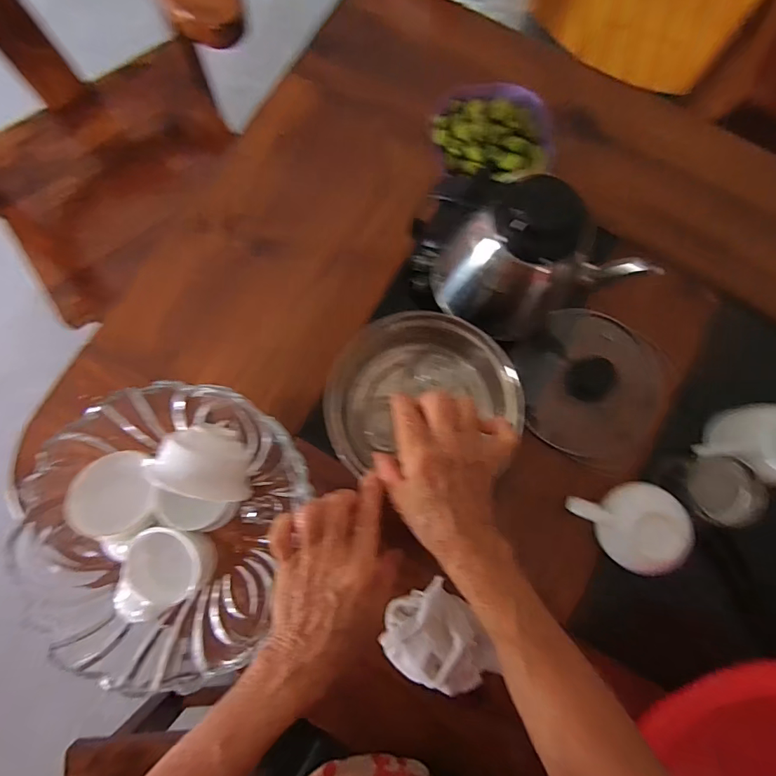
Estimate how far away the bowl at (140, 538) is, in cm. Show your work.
Endpoints: (164, 380), (162, 692)
Physical size ≈ 27.7 cm
Size in pixels = √((164 - 162)² + (692 - 380)²) = 312 px
Focal length ≈ 460 px
Distance = focal length · physical size / size in pixels = 460 · 27.7 / 312 = 40.8 cm
